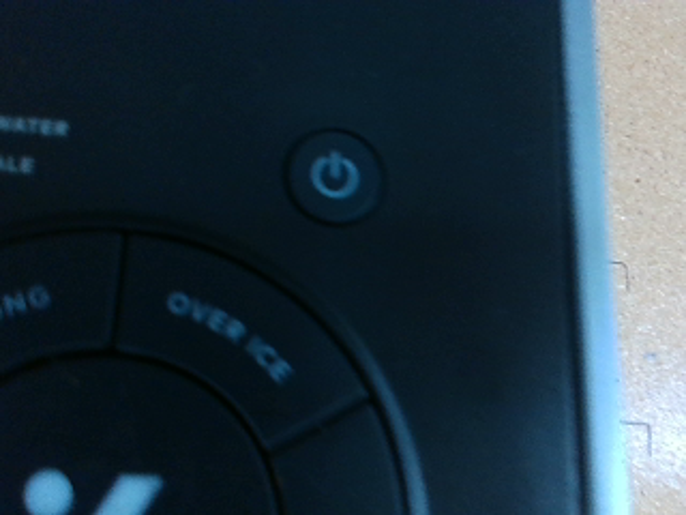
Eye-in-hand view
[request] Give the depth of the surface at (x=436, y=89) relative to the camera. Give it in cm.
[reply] 9 centimetres
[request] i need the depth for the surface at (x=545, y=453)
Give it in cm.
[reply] 8 centimetres
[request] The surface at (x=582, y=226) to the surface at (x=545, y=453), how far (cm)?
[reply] 3 centimetres
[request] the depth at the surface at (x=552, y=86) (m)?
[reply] 0.09 metres
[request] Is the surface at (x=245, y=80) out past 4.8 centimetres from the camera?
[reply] yes
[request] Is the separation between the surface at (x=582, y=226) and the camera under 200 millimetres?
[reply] yes
